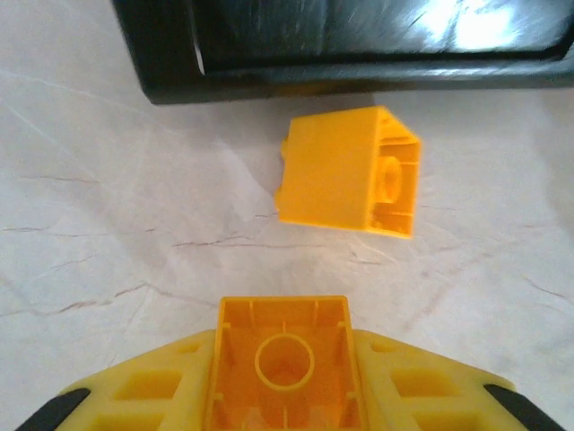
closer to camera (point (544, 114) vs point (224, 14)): Point (224, 14).
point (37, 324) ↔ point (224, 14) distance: 0.107 m.
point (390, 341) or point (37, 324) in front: Point (390, 341).
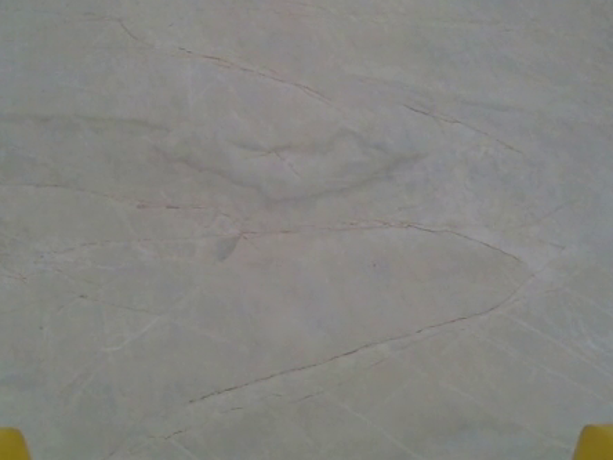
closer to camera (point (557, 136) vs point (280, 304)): Point (280, 304).
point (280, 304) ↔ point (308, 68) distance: 0.120 m.
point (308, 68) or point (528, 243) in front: Point (528, 243).
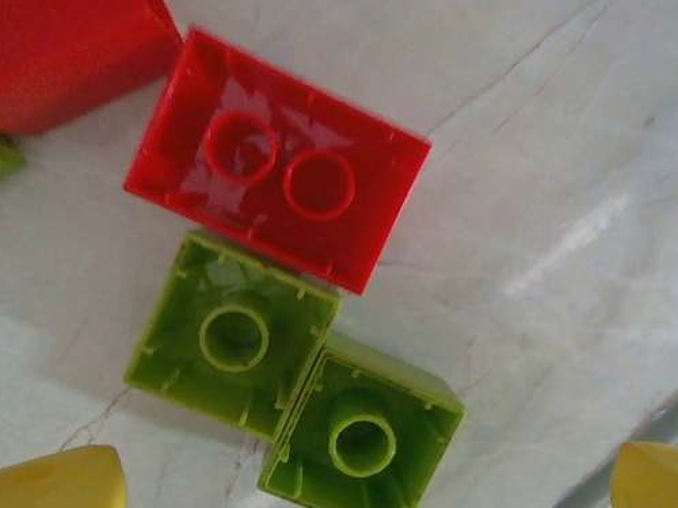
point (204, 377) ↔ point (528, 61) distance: 0.099 m.
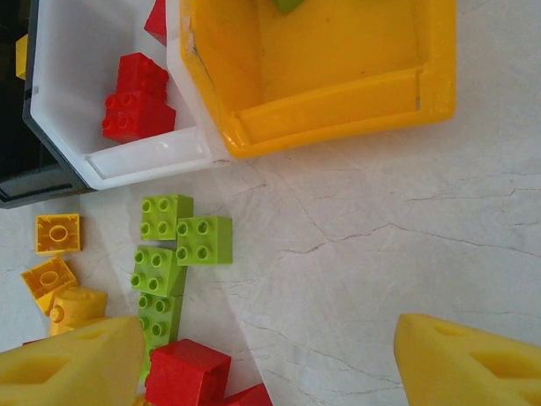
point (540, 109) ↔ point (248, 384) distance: 0.223 m.
